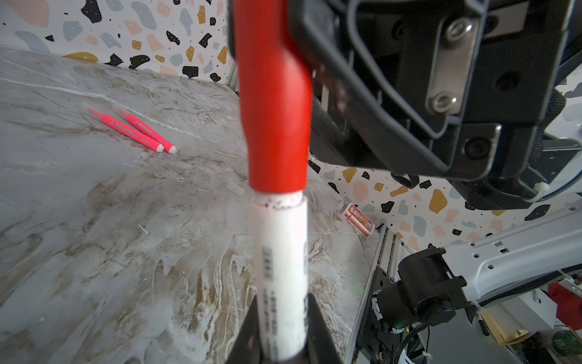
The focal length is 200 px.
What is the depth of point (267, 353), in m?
0.060
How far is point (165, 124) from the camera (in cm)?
42.6
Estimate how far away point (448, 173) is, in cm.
8.2
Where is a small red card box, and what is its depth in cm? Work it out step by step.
Location: (358, 219)
Opposite edges: (345, 207), (371, 233)
Apparent size = sqrt((371 - 345)^2 + (233 - 207)^2) = 37 px
True size: about 9.4 cm
Depth = focal length * true size / apparent size = 200 * 9.4 / 37 = 50.8 cm
